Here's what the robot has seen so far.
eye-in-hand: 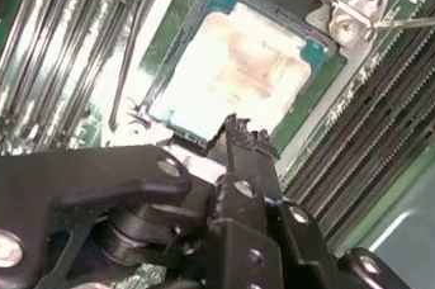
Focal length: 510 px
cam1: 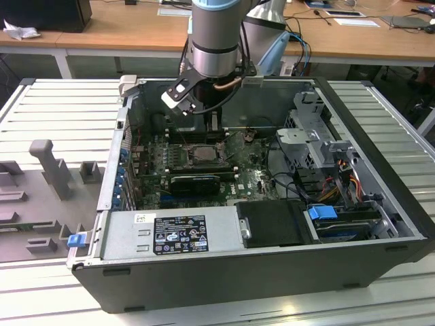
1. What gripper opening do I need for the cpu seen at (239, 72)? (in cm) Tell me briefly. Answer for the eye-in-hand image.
Best guess: 4.3 cm.
